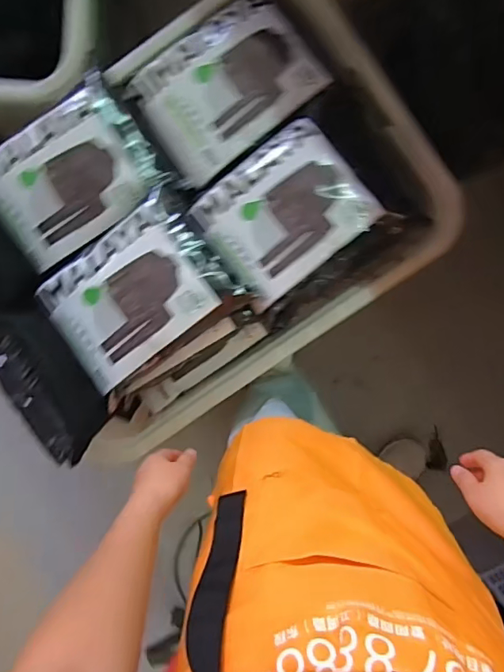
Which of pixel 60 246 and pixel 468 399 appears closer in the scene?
pixel 60 246

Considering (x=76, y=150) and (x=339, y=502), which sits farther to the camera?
(x=76, y=150)

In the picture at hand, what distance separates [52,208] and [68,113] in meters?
0.15

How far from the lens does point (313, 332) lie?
0.85 metres

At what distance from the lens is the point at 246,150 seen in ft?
2.56

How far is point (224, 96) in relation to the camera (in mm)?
760

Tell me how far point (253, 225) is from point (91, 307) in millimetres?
290

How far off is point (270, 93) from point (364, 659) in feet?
2.42

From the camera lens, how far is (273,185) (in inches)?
29.66

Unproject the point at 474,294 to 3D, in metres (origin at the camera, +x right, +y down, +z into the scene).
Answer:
(0.631, -0.121, 1.401)

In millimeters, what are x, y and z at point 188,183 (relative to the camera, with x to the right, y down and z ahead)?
(-110, -263, 818)

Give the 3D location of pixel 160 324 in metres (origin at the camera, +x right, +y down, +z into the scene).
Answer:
(-0.145, -0.019, 0.764)

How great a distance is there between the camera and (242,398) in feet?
3.56

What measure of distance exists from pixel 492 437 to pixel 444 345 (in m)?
0.29

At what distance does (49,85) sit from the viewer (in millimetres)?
811

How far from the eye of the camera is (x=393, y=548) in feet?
1.59

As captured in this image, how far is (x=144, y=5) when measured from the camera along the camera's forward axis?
966 mm

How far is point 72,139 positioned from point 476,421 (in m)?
1.31

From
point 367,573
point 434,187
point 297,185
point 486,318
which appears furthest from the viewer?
point 486,318

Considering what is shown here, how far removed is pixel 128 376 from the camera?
778 mm

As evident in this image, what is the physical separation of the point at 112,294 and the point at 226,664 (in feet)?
1.78

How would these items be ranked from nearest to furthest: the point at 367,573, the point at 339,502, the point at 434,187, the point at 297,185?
1. the point at 367,573
2. the point at 339,502
3. the point at 297,185
4. the point at 434,187
